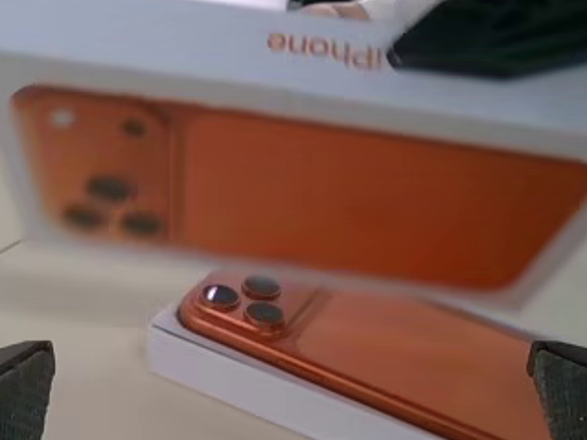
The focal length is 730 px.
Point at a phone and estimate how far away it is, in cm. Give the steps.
Position in the image: (219, 183)
Opposite edges: (24, 155), (560, 230)
Span in the image = √((560 - 24)² + (230 - 155)²) = 541 px
Actual span ≈ 15.2 cm
Distance = focal length · actual span / span in the image = 730 · 15.2 / 541 = 20.5 cm
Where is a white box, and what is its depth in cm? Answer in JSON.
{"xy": [273, 124], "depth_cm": 18.2}
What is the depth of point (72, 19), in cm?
17.9
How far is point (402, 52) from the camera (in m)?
0.175
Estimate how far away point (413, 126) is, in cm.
17.6
